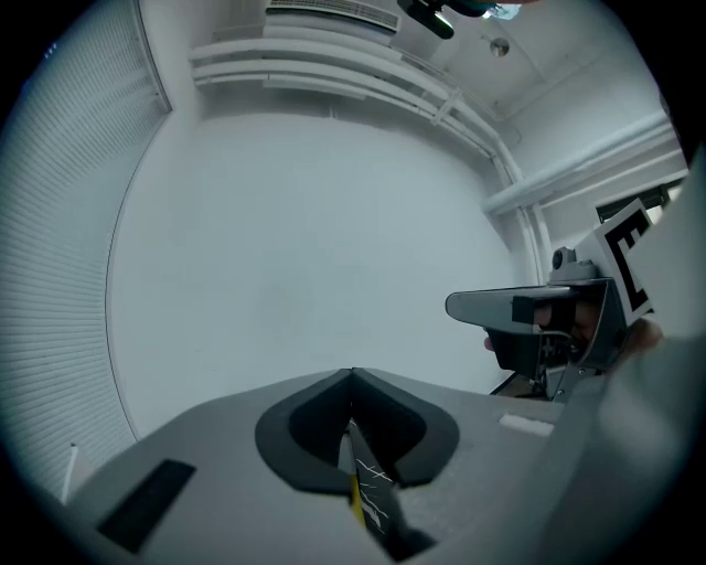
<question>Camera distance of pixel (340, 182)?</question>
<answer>Maybe 93.5 centimetres.</answer>
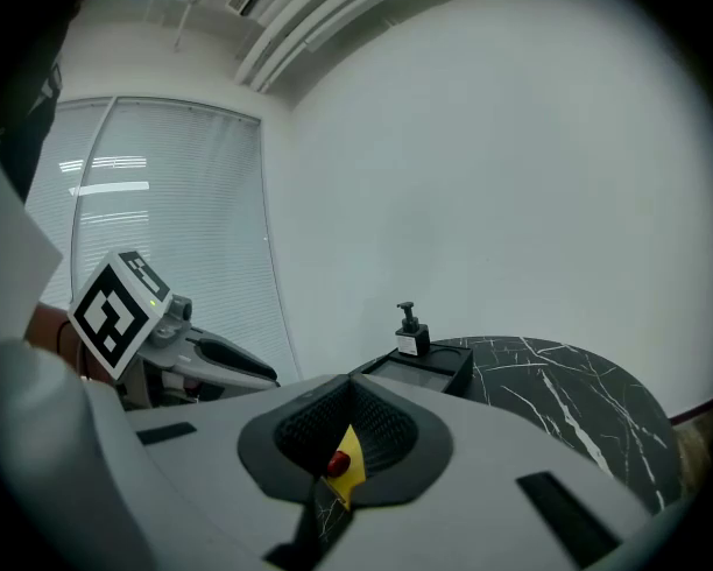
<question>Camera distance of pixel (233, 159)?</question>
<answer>Maybe 83.5 centimetres.</answer>
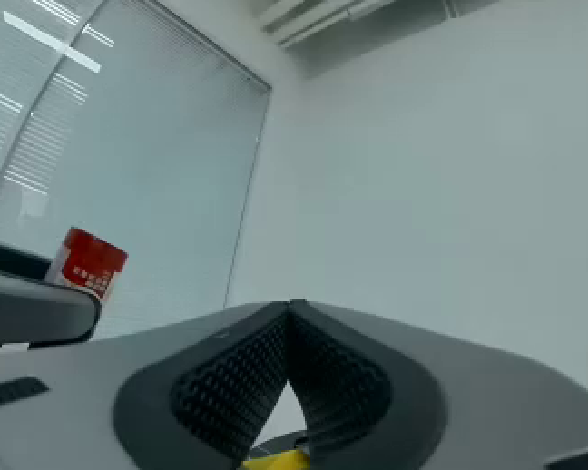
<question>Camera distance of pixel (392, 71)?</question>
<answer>Maybe 128.7 centimetres.</answer>
